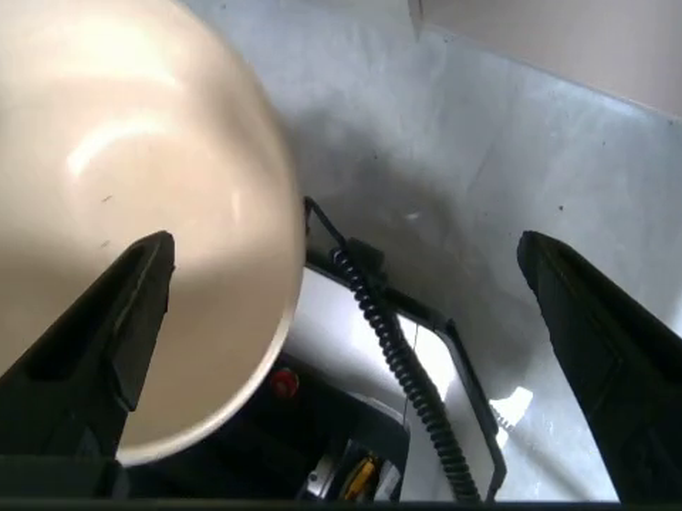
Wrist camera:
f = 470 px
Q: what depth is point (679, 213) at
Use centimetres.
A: 58.2 centimetres
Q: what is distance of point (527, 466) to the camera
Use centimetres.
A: 67.4 centimetres
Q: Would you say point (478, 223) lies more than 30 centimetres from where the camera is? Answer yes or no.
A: yes
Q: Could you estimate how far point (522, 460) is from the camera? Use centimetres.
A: 67.4 centimetres
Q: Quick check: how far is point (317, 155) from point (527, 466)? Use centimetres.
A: 53.9 centimetres
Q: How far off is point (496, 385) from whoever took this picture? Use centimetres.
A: 66.5 centimetres
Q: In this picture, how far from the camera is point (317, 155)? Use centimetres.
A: 66.9 centimetres
